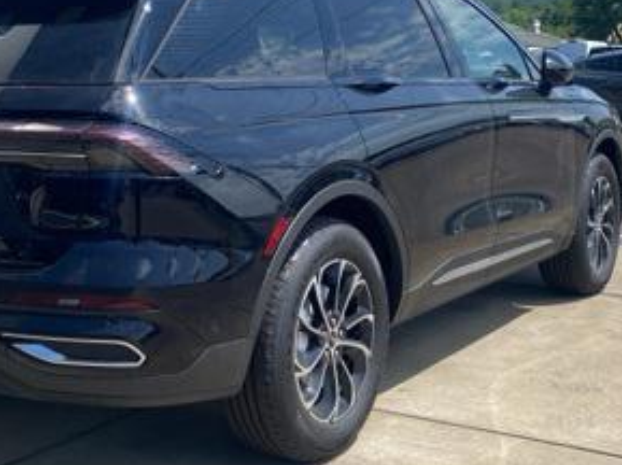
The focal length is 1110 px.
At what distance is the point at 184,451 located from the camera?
4.06m

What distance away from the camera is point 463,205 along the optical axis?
481cm

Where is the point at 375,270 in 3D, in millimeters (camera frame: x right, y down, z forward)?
(231, 136, 4094)

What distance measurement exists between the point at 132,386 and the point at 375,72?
67.4 inches

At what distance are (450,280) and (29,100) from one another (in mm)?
2191

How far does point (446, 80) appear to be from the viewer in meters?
4.85

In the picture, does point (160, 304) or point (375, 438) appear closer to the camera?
point (160, 304)

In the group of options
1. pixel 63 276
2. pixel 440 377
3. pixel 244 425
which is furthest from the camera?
pixel 440 377

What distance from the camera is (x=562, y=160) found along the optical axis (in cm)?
590

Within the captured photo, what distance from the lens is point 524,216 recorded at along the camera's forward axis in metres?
5.42

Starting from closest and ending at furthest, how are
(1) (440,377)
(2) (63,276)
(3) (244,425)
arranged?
(2) (63,276) → (3) (244,425) → (1) (440,377)

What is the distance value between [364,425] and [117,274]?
1.51 meters

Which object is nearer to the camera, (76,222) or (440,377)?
(76,222)

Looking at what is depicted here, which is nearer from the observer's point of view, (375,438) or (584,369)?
(375,438)

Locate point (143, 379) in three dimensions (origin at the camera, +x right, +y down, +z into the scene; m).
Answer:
(-0.50, 0.44, 3.27)

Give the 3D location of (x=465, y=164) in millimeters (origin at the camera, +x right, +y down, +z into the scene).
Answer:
(658, -293, 4827)

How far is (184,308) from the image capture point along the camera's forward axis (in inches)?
128

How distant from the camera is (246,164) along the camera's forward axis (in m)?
3.46

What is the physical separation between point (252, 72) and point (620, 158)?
3641 mm

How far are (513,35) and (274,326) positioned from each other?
9.47ft

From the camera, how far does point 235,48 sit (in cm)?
368

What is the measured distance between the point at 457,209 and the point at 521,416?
889mm

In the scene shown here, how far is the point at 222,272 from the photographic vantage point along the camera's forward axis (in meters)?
3.36
